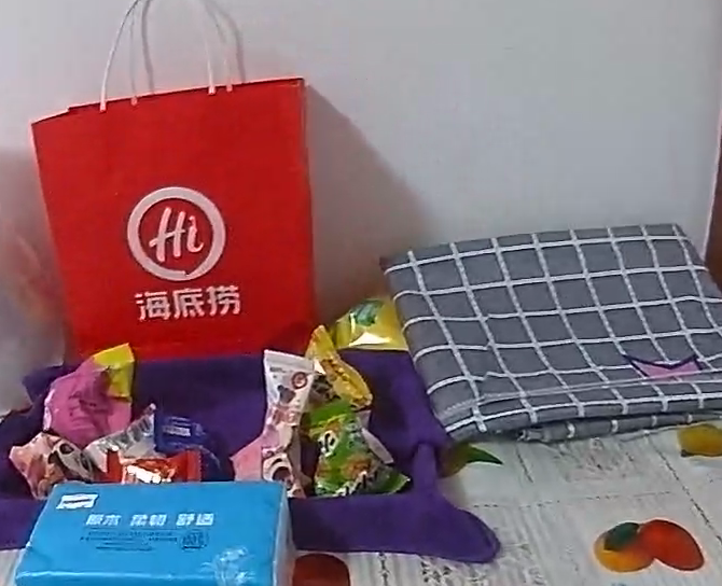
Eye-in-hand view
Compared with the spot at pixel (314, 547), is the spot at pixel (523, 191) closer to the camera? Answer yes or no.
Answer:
no
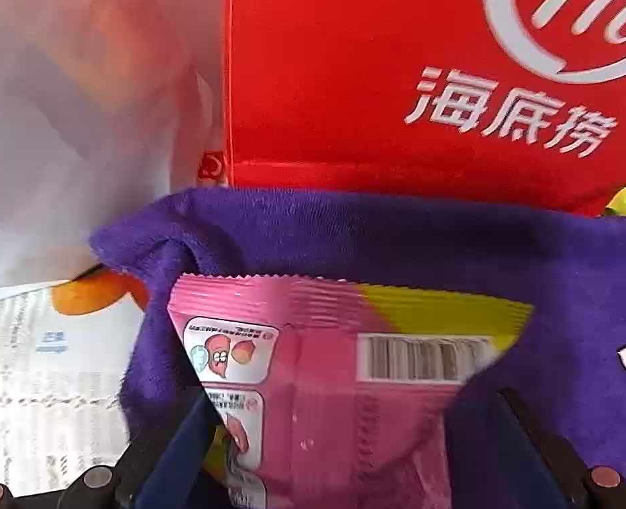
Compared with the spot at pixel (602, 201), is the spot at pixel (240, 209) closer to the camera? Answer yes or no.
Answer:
yes
